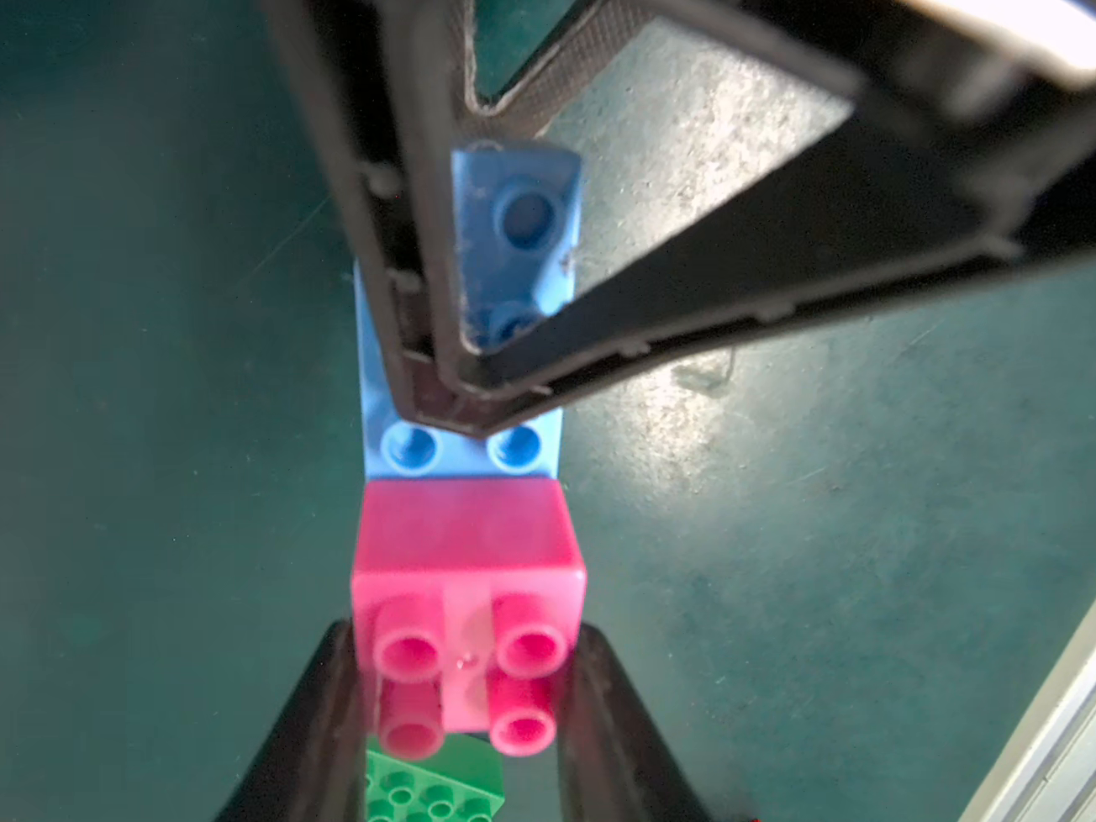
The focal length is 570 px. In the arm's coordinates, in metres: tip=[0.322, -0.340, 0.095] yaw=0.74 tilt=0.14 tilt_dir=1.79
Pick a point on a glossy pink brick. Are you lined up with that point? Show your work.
Glossy pink brick: pixel (468, 549)
Where the gripper would land: (470, 660)
Offset right in the image ≈ -0.001 m
Offset up in the image ≈ 0.028 m
Image right, in the arm's axes = (cos(yaw), sin(yaw)) = (cos(0.74), sin(0.74)) = (0.738, 0.674)
Image up, in the arm's axes = (-sin(yaw), cos(yaw)) = (-0.674, 0.738)
Move = offset right × image right + offset up × image up = -0.001 × (0.738, 0.674) + 0.028 × (-0.674, 0.738) = (-0.020, 0.020) m
Target = tip + move = (0.322, -0.340) + (-0.020, 0.020) = (0.302, -0.320) m
Distance to move = √((-0.020)² + 0.020²) = 0.028 m
Lined up (within 0.02 m)? 0.028 ≥ 0.02, so no
